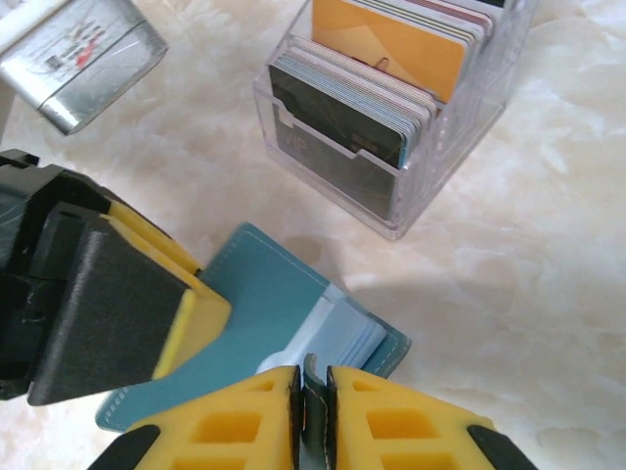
depth check: the spot at (18, 450) vs the spot at (482, 215), which is farther
=> spot at (18, 450)
In terms of depth, which comes first from the camera: the spot at (506, 69) or the spot at (563, 441)?
=> spot at (563, 441)
What distance is the spot at (562, 119) from the camera at (inches)?
=> 7.6
How far does the camera sit from the spot at (457, 110) (inches)?
=> 6.6
How far back from the lens is the spot at (563, 160) (inches)?
=> 7.3
What is the Euclidean distance between the spot at (562, 119) and the spot at (18, 450) (inches)?
=> 14.6
